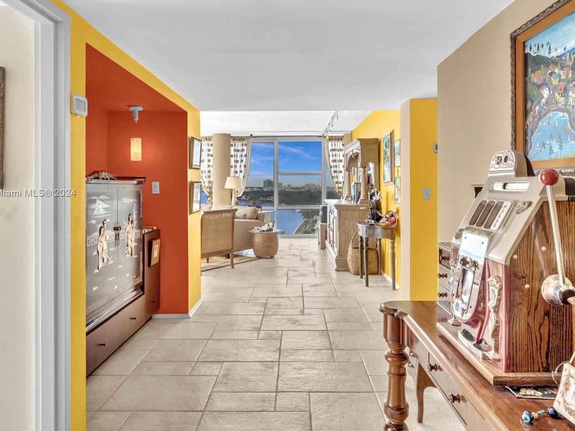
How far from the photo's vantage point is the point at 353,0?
6.07 ft

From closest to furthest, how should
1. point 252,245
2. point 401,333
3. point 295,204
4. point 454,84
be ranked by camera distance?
point 401,333 < point 454,84 < point 252,245 < point 295,204

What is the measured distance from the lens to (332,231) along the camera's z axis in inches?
283

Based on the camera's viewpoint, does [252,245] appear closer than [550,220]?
No

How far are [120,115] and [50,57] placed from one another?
2.31 m

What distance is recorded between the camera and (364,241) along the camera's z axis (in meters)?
5.51

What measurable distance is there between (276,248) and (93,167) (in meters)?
4.11

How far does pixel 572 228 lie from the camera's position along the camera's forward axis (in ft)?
3.51

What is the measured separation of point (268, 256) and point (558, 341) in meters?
6.42

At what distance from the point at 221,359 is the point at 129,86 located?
91.9 inches

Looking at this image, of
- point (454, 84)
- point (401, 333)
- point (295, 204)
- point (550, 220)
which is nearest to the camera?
point (550, 220)

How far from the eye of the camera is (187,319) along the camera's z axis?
164 inches

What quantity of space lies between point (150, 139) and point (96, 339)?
209 cm

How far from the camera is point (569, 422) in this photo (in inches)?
36.1

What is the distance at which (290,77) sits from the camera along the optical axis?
3.24m

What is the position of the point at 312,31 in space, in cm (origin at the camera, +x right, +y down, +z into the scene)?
(15, -111, 224)

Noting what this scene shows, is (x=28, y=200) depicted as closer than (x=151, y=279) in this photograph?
Yes

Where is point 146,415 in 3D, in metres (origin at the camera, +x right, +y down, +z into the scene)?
(-0.87, 1.23, 2.47)

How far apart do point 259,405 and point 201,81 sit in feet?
8.53

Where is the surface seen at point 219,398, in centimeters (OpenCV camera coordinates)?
(-45, 120, 262)

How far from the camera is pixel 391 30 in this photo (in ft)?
7.33

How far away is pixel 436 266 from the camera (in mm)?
4205
